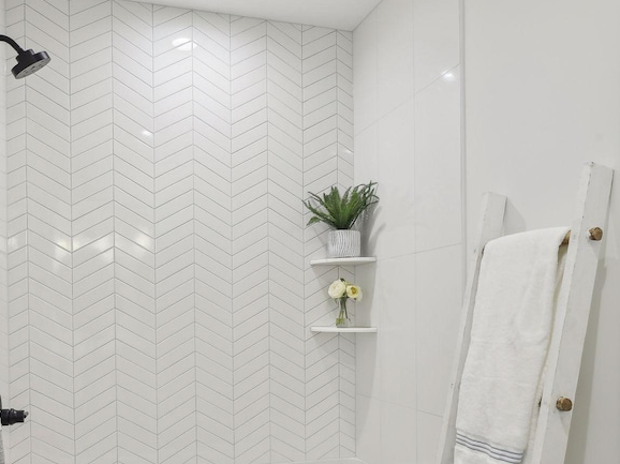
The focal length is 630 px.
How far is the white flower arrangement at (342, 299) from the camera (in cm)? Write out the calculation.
Opposite edges: (342, 277), (342, 327)
Actual size ≈ 22.5 cm
Size in the image = 327 − 277 = 50 px
Distance from the camera = focal length × actual size ÷ size in the image = 630 × 22.5 ÷ 50 = 283.5 cm
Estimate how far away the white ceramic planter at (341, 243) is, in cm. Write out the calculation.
Opposite edges: (326, 243), (360, 243)
Actual size ≈ 15.1 cm
Size in the image = 360 − 326 = 34 px
Distance from the camera = focal length × actual size ÷ size in the image = 630 × 15.1 ÷ 34 = 279.8 cm
